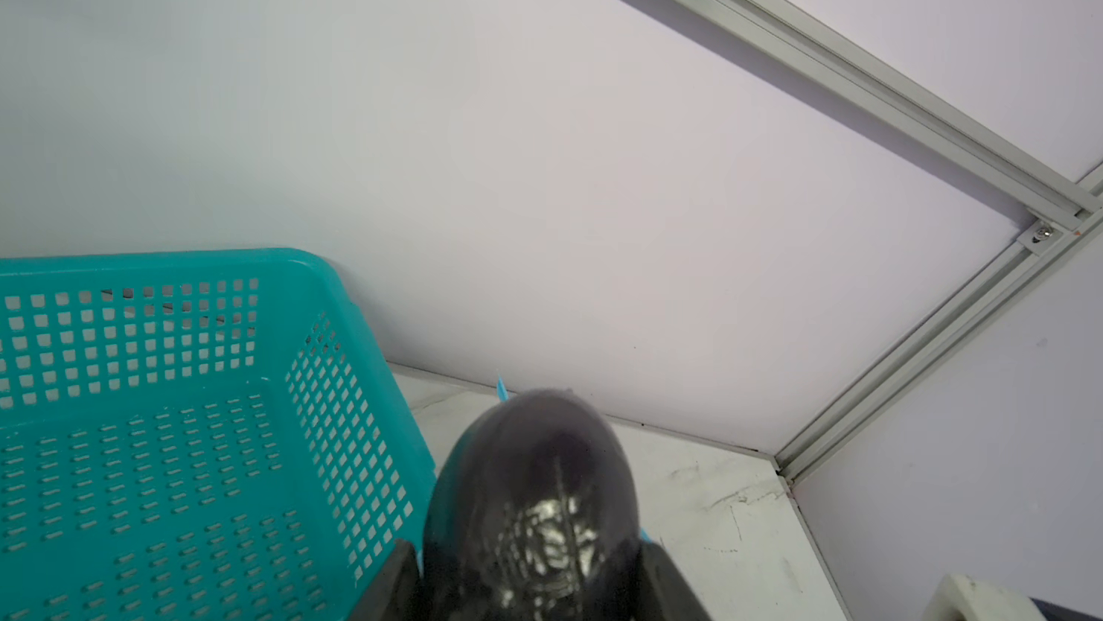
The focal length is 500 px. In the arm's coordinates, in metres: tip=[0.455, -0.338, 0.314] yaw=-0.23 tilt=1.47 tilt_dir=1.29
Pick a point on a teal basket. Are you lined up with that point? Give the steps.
Teal basket: pixel (132, 463)
Spot straight below the gripper: (529, 578)
Gap right in the image ≈ -0.163 m
Gap up in the image ≈ 0.175 m
Image right, in the arm's axes = (cos(yaw), sin(yaw)) = (cos(-0.23), sin(-0.23)) = (0.974, -0.228)
Image up, in the arm's axes = (-sin(yaw), cos(yaw)) = (0.228, 0.974)
Move = gap right · image right + gap up · image up = -0.163 · (0.974, -0.228) + 0.175 · (0.228, 0.974) = (-0.119, 0.208) m
Target = tip + move = (0.455, -0.338) + (-0.119, 0.208) = (0.336, -0.130) m
Distance to move = √((-0.119)² + 0.208²) = 0.240 m
Lined up (within 0.02 m)? 0.240 ≥ 0.02, so no
